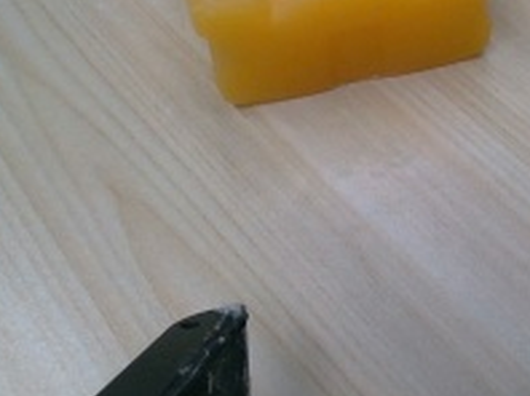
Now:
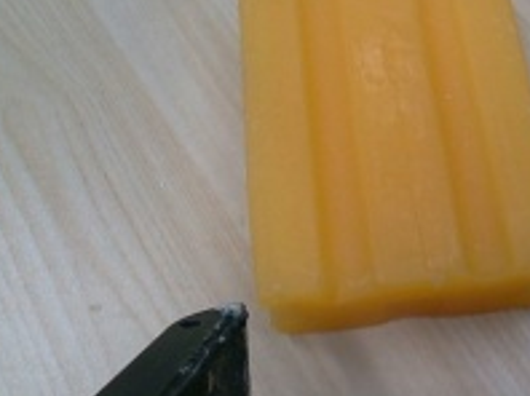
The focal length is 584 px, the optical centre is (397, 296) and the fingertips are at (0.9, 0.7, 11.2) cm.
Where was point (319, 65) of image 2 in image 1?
out of view
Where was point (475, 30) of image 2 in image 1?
out of view
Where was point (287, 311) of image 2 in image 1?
[226, 46]
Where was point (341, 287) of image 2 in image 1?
[274, 2]
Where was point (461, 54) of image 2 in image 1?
out of view
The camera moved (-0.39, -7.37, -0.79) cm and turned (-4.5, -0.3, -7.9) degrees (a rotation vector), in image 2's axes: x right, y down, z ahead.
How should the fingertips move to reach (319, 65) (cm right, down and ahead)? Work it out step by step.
Match in image 1: out of view, so can't triangulate
Depth by eye ≈ 14.3 cm
Right of the camera = (x − centre x) × depth ÷ focal length = (319 − 397) × 14.3 ÷ 584 = -1.9 cm
Down from the camera = (y − centre y) × depth ÷ focal length = (65 − 296) × 14.3 ÷ 584 = -5.7 cm
From the fingertips = (right, down, depth) − fingertips = (-1.9, -5.7, 14.3) − (0.9, 0.7, 11.2) = (-2.8, -6.4, 3.1) cm
Would closing now pinch that exact spot? no
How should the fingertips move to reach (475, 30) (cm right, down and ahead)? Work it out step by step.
Match in image 1: out of view, so can't triangulate
Depth by eye ≈ 14.8 cm
Right of the camera = (x − centre x) × depth ÷ focal length = (475 − 397) × 14.8 ÷ 584 = 2.0 cm
Down from the camera = (y − centre y) × depth ÷ focal length = (30 − 296) × 14.8 ÷ 584 = -6.7 cm
From the fingertips = (right, down, depth) − fingertips = (2.0, -6.7, 14.8) − (0.9, 0.7, 11.2) = (1.1, -7.4, 3.6) cm
Would closing now pinch that exact spot? no
